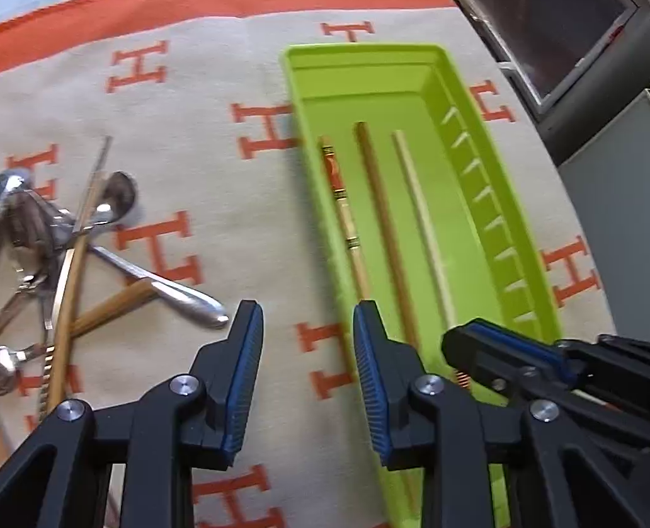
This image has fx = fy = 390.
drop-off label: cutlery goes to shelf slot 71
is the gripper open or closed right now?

it's open

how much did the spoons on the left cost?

can't tell from the photo

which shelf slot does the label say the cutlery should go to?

slot 71

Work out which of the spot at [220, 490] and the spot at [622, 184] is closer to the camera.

the spot at [220, 490]

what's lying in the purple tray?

the tray is actually green, not purple, and it has a few thin sticks in it.

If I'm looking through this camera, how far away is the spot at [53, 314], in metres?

0.181 m

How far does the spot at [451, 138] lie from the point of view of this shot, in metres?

0.247 m

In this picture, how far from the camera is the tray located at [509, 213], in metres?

0.210 m

